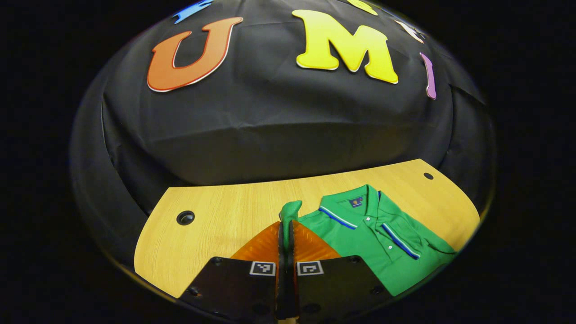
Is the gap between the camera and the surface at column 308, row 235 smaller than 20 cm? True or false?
true
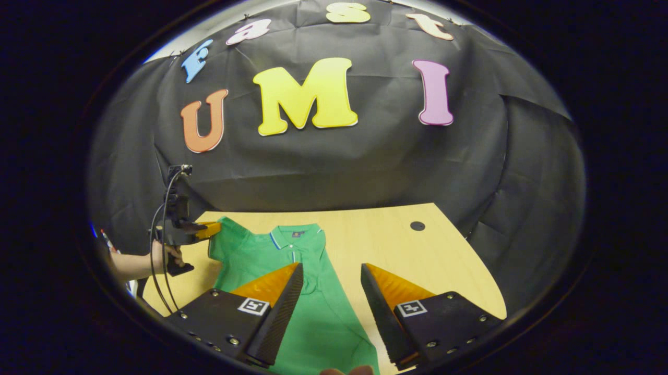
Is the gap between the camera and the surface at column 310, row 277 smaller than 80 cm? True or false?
true
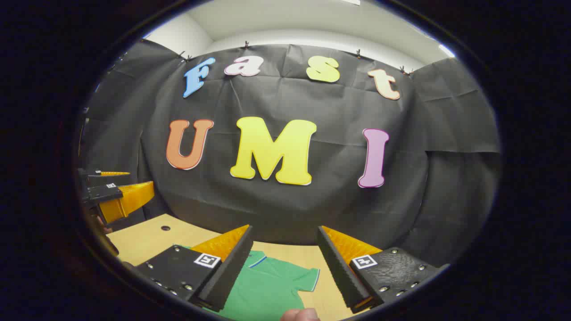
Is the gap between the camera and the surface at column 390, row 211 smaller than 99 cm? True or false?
true
